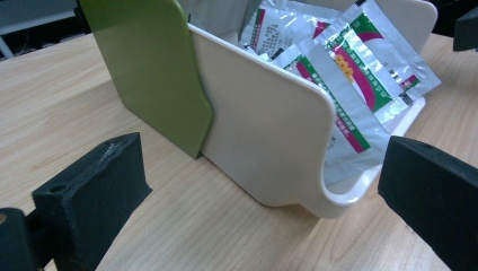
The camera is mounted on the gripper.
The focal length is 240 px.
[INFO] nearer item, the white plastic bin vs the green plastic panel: The white plastic bin.
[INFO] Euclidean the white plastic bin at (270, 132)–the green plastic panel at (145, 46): 10.2 cm.
